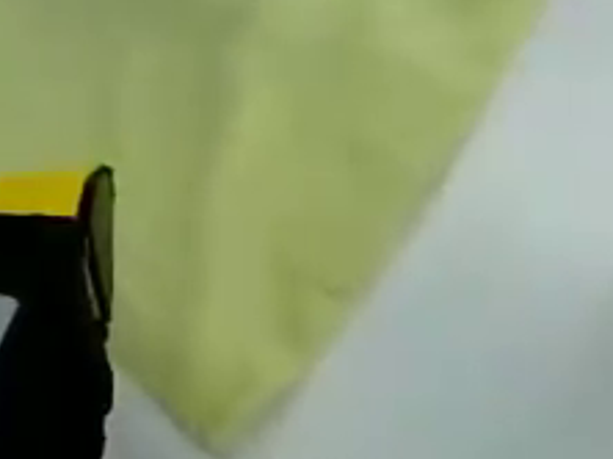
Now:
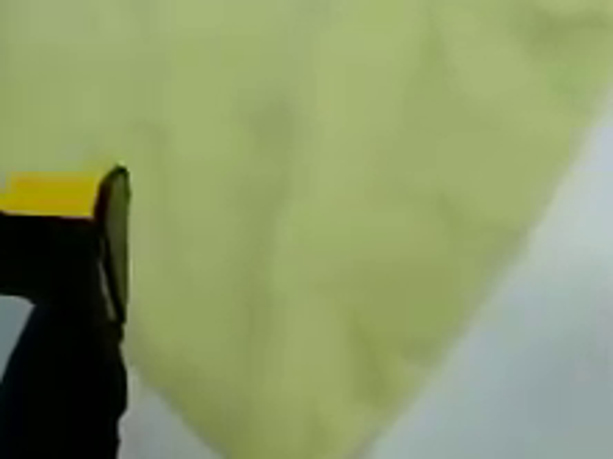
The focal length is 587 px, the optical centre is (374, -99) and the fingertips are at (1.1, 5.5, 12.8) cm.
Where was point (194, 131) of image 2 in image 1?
[138, 111]
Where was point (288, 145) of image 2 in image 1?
[221, 117]
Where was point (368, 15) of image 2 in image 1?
out of view
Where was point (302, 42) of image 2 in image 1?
[235, 21]
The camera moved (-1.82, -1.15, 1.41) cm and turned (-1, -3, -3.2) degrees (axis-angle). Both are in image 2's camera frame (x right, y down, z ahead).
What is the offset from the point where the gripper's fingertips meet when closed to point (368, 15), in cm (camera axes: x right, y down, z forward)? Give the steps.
Same point in image 1: out of view, so can't triangulate
Depth: about 20.5 cm
Right of the camera = (x - centre x) * depth / focal length = (368 - 374) * 20.5 / 587 = -0.2 cm
Down from the camera = (y - centre y) * depth / focal length = (15 - (-99)) * 20.5 / 587 = 4.0 cm
From the fingertips = (right, down, depth) - fingertips = (-0.2, 4.0, 20.5) - (1.1, 5.5, 12.8) = (-1.3, -1.5, 7.7) cm
Between the fingers? no
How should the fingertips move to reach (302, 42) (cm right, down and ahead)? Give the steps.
Same point in image 1: (235, 21)
Lens distortion: too large to triangulate
Depth: about 19.9 cm
Right of the camera = (x - centre x) * depth / focal length = (302 - 374) * 19.9 / 587 = -2.4 cm
Down from the camera = (y - centre y) * depth / focal length = (42 - (-99)) * 19.9 / 587 = 4.8 cm
From the fingertips = (right, down, depth) - fingertips = (-2.4, 4.8, 19.9) - (1.1, 5.5, 12.8) = (-3.5, -0.7, 7.1) cm
Between the fingers? no
